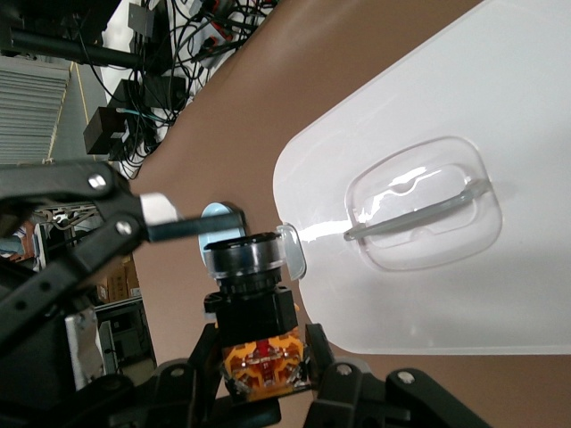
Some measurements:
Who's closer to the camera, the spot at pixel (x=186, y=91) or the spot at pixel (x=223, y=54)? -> The spot at pixel (x=223, y=54)
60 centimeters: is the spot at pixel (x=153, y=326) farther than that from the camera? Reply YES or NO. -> YES
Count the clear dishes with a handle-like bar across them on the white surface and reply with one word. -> One
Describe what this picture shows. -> A black robot gripper with an orange-and-clear part reaches over a brown surface beside a white panel with a clear, handled piece, with tangled cables and equipment in the background.
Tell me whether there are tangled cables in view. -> Yes, near the top left.
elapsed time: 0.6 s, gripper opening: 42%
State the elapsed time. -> 0.6 s
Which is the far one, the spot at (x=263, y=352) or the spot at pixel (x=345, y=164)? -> The spot at pixel (x=345, y=164)
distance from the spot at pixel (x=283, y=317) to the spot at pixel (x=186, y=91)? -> About 84.5 centimeters
